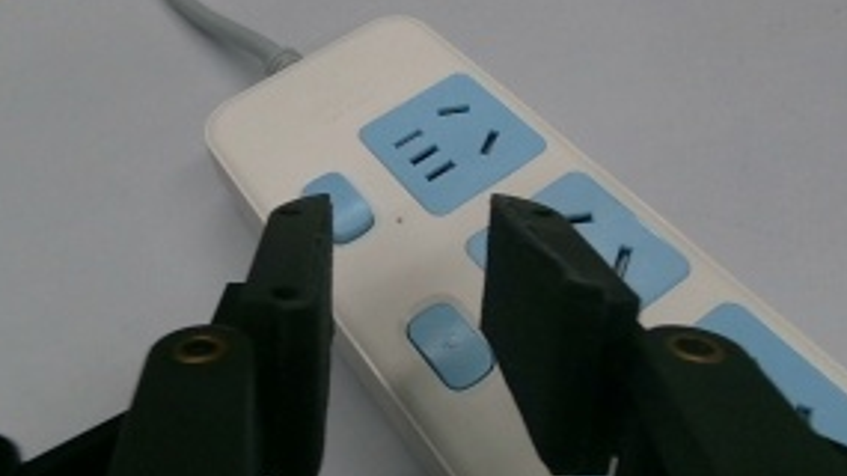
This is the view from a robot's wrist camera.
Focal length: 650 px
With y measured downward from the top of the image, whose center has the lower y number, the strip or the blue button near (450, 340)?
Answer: the strip
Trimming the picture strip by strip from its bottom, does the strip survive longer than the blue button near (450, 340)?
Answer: yes
